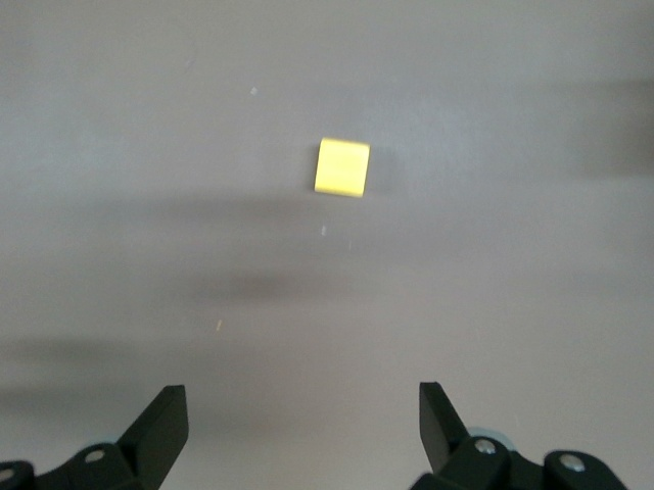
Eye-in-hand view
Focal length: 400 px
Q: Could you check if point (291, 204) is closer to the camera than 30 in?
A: Yes
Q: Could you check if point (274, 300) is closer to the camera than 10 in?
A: No
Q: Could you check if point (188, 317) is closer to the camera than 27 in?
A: Yes
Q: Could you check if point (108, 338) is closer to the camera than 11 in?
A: No
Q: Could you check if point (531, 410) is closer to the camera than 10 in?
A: No
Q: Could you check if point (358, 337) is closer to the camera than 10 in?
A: No
